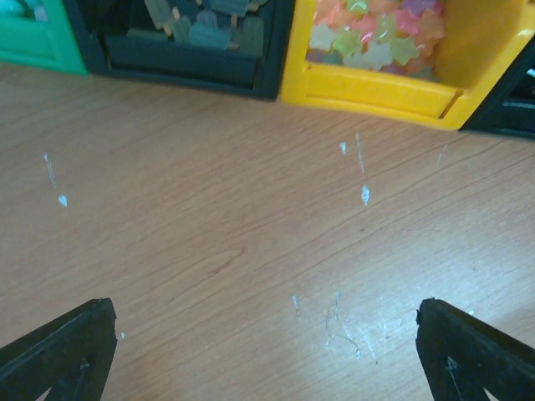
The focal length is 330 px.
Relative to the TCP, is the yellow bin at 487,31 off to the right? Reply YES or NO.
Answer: YES
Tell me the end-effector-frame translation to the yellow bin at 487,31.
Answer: right: 12.4 cm, then up: 8.2 cm, then forward: 13.4 cm
